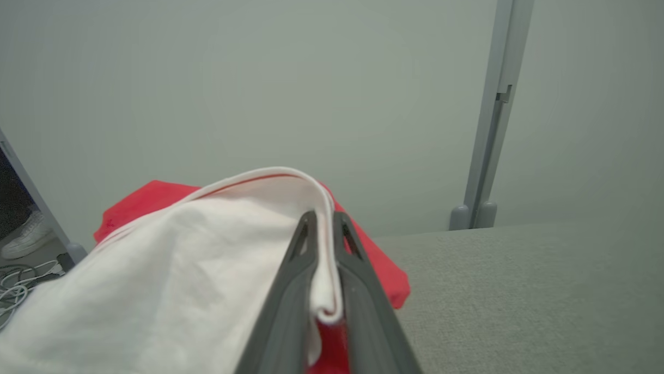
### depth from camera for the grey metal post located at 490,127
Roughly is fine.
22 inches

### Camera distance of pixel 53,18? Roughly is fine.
17 inches

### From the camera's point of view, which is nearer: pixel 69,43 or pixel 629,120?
pixel 69,43

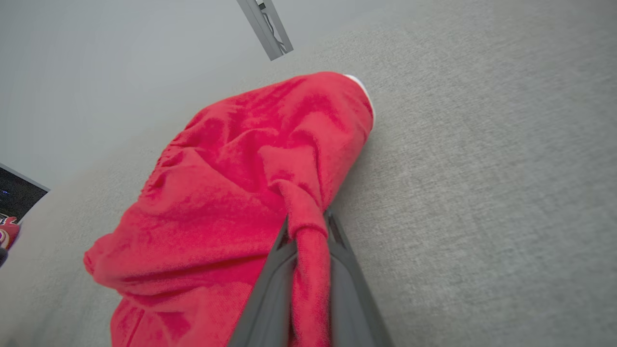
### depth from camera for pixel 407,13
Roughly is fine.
10 inches

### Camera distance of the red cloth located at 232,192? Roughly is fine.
4 inches

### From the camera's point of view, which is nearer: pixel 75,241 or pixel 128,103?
pixel 75,241

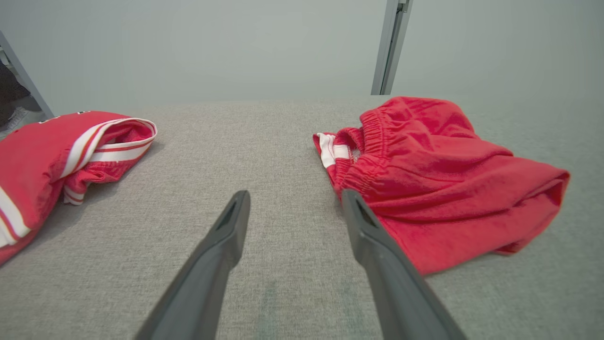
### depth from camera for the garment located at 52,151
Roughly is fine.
7 inches

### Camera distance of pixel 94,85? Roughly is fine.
24 inches

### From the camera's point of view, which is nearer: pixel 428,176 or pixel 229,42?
pixel 428,176

